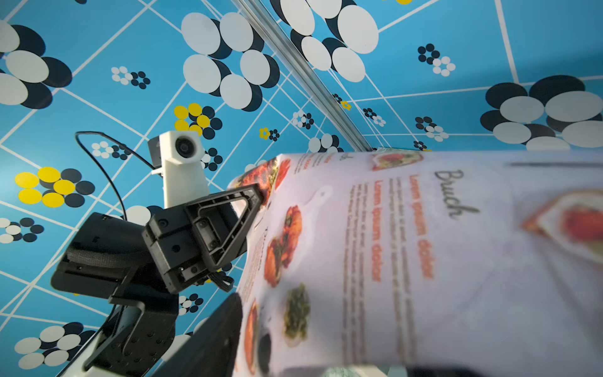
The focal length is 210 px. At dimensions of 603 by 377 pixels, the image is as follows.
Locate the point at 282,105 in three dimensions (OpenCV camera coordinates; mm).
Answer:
(-88, -211, 599)

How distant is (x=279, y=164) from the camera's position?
157 mm

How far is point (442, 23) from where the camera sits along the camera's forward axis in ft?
1.00

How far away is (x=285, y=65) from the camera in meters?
0.58

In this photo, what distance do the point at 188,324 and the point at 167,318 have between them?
0.49 metres

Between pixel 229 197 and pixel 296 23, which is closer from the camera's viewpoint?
pixel 229 197

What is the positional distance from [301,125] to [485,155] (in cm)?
59.4

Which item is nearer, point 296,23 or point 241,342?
point 241,342

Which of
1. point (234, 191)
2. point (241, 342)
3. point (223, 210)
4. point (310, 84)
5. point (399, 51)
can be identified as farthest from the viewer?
point (310, 84)

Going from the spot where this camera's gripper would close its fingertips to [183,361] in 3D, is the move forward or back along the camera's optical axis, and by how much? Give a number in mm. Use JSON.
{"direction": "back", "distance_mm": 37}

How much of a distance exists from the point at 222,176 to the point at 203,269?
396mm

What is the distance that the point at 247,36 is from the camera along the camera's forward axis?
1.693 feet

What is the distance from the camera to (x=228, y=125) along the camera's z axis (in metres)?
0.54

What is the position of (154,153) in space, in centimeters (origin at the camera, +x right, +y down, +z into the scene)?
(-17.2, -3.2, 22.6)

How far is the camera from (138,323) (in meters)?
0.22

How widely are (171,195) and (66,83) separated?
399mm

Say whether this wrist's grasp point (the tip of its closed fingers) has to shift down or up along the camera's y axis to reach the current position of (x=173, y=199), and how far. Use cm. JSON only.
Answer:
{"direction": "up", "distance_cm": 3.6}

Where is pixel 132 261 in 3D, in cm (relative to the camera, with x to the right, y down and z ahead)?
(-19.0, 7.6, 22.0)

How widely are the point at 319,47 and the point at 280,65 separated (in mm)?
127

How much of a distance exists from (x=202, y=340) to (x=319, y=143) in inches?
25.57

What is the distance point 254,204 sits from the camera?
0.18 metres

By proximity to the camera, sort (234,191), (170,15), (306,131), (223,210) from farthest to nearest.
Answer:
(306,131)
(170,15)
(223,210)
(234,191)

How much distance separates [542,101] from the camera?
0.31m

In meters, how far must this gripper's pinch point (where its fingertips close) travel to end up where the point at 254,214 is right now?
0.11

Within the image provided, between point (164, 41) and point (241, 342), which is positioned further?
point (164, 41)

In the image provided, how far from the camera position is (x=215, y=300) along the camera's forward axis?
0.64m

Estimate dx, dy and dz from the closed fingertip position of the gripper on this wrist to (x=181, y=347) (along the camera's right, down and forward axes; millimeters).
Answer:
(-40, -5, -32)
